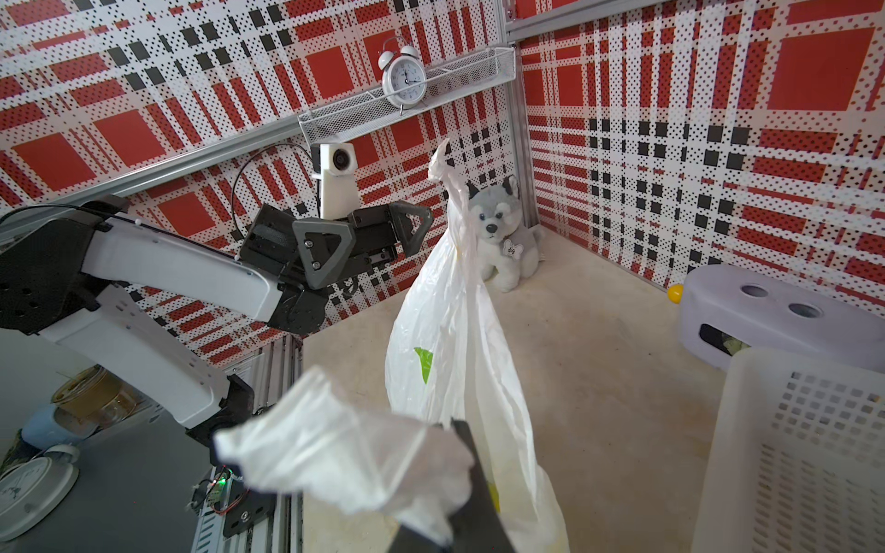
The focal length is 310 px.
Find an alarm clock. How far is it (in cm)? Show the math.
Location: (404, 67)
Edges: (381, 82), (424, 71)
Size in pixels = √((424 − 381)² + (82 − 71)²) = 44 px
Real size ≈ 8.4 cm
Distance from the camera = focal length × real size ÷ size in pixels = 310 × 8.4 ÷ 44 = 59.2 cm
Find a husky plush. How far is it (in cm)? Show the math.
Location: (508, 252)
Edges: (498, 185), (517, 284)
Size in pixels = √((517 − 498)² + (284 − 185)²) = 101 px
Real size ≈ 21.0 cm
Distance from the camera = focal length × real size ÷ size in pixels = 310 × 21.0 ÷ 101 = 64.5 cm
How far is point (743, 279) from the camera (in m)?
0.432
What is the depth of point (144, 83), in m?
0.523
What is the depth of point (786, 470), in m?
0.345
